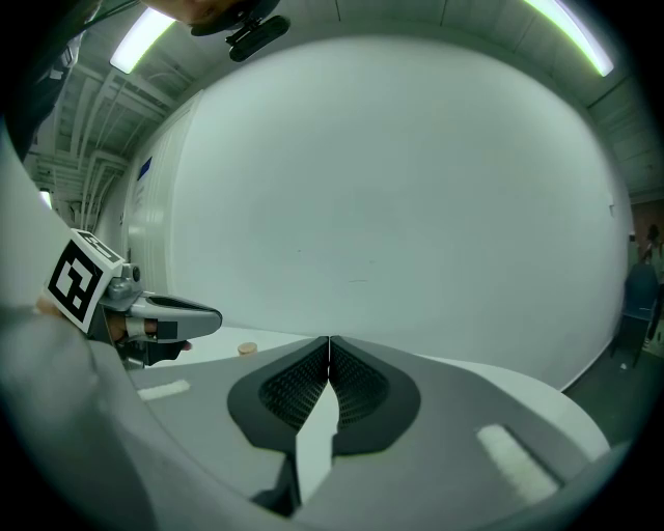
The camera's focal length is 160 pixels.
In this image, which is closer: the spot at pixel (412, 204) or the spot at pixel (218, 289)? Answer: the spot at pixel (412, 204)
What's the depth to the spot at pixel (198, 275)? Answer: approximately 51.4 cm
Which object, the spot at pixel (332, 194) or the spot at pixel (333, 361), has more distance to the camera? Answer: the spot at pixel (332, 194)
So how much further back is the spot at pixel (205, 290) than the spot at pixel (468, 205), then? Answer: approximately 16.8 cm
